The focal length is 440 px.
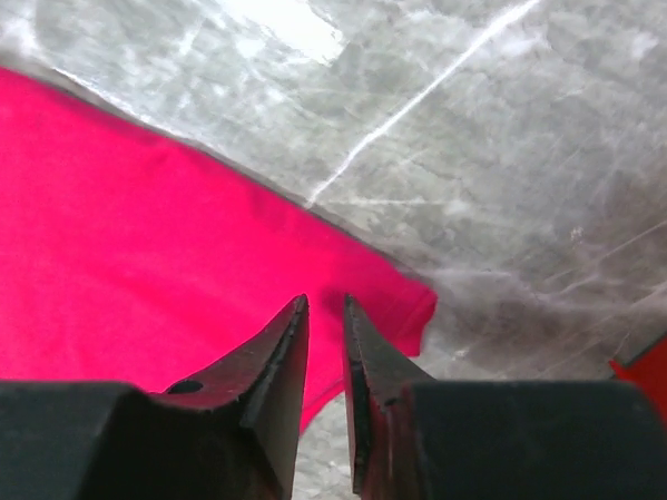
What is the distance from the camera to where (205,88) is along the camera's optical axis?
0.558 feet

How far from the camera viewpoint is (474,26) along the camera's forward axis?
0.487ft

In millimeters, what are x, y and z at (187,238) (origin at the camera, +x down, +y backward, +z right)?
(-5, -185, -61)

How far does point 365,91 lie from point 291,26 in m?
0.035

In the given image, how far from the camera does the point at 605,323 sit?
17.5 cm

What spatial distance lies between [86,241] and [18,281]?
46mm

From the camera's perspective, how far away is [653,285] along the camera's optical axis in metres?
0.167

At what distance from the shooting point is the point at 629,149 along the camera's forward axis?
15.3cm

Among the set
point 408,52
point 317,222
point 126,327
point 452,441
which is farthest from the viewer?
point 126,327

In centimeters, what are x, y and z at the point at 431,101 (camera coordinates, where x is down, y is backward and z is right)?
(-5.4, -15.9, 3.6)

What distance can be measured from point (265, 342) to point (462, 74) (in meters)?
0.116

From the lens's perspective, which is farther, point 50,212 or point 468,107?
point 50,212

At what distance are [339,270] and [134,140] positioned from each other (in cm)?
9.6

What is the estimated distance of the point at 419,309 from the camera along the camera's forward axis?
17.9 centimetres

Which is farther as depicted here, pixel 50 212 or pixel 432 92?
pixel 50 212

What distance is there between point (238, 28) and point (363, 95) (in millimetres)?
52

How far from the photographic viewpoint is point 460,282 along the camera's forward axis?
17.9 centimetres

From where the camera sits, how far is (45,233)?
195 mm

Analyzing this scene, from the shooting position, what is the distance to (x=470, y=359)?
0.624 feet

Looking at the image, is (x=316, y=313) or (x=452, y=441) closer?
(x=452, y=441)

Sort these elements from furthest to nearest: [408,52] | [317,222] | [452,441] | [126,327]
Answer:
[126,327] > [317,222] > [408,52] > [452,441]

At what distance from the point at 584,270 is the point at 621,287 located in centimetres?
1.7

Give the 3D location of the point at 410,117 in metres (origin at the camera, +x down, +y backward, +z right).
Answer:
(-0.049, -0.162, 0.028)
